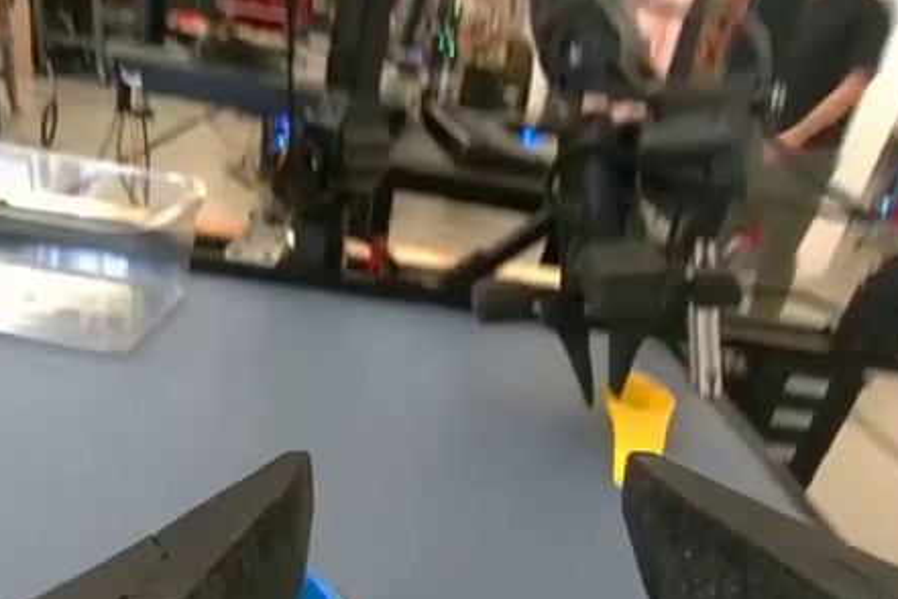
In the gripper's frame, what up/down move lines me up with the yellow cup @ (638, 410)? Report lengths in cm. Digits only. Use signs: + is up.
-14.2
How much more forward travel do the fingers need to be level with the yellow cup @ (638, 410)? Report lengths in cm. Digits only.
35.1
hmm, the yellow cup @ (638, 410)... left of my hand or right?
right
